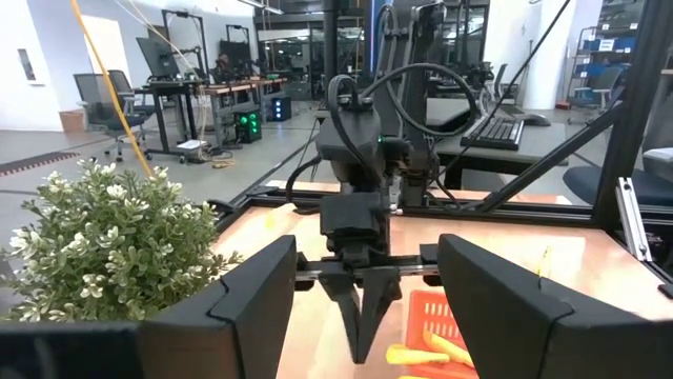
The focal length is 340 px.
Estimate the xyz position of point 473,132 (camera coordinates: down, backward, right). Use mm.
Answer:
(-185, -1041, 412)

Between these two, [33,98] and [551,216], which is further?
[33,98]

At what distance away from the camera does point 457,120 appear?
1185 mm

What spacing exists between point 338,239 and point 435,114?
39.77 inches

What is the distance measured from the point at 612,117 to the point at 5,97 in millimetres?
6764

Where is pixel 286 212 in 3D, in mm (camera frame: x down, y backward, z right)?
(43, -747, -116)

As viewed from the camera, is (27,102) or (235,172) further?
(27,102)

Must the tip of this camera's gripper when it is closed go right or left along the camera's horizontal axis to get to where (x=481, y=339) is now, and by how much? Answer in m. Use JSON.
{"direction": "right", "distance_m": 0.024}

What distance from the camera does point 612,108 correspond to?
587 millimetres

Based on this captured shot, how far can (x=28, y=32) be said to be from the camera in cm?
454.0

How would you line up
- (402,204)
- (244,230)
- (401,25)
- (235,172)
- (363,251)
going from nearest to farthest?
(363,251) < (401,25) < (244,230) < (402,204) < (235,172)

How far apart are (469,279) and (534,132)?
4.192 feet

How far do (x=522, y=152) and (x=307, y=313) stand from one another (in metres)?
0.779

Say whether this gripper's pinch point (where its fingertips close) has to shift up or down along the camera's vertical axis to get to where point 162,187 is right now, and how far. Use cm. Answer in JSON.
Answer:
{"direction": "up", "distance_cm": 2.3}

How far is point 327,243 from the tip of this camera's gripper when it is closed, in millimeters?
231

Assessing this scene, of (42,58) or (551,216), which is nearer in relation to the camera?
(551,216)

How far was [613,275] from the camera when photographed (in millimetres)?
515

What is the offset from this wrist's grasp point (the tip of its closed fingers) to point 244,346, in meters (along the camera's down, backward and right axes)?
(0.010, 0.047, -0.028)

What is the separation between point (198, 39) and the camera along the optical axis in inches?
190.75

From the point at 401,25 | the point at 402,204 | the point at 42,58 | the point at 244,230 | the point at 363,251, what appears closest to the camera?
the point at 363,251

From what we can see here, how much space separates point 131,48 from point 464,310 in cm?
593.4

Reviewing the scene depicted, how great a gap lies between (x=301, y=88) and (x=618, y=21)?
445.2 centimetres

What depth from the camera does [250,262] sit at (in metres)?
0.083

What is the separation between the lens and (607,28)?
448.8cm

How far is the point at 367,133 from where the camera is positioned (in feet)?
1.062

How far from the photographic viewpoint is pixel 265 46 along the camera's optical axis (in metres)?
5.280

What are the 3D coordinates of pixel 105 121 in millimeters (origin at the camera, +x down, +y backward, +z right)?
(-841, -4001, -2775)
